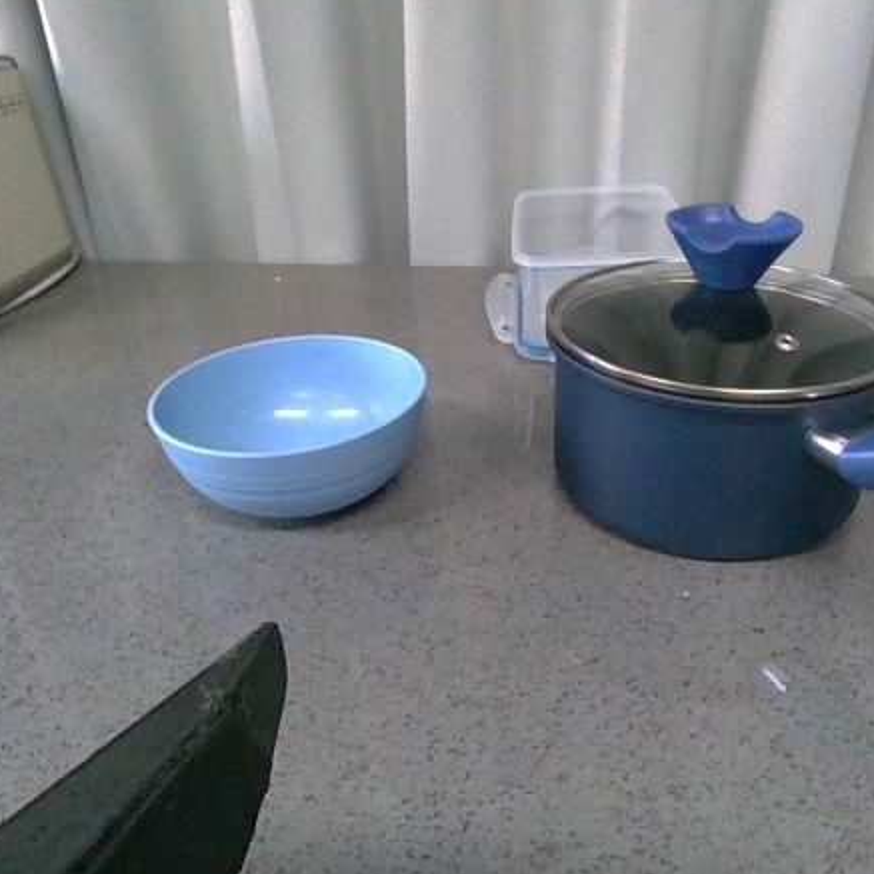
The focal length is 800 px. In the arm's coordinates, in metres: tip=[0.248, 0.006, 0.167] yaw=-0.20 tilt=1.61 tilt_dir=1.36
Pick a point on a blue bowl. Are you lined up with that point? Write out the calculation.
Blue bowl: pixel (283, 427)
Going straight down, the gripper lands: below the image
Gap right in the image ≈ -0.150 m
Gap up in the image ≈ 0.330 m
Image right, in the arm's axes = (cos(yaw), sin(yaw)) = (cos(-0.20), sin(-0.20)) = (0.980, -0.199)
Image up, in the arm's axes = (-sin(yaw), cos(yaw)) = (0.199, 0.980)
Move = gap right · image right + gap up · image up = -0.150 · (0.980, -0.199) + 0.330 · (0.199, 0.980) = (-0.081, 0.353) m
Target = tip + move = (0.248, 0.006) + (-0.081, 0.353) = (0.167, 0.359) m
Distance to move = √((-0.081)² + 0.353²) = 0.362 m
Lined up (within 0.02 m)? 0.362 ≥ 0.02, so no
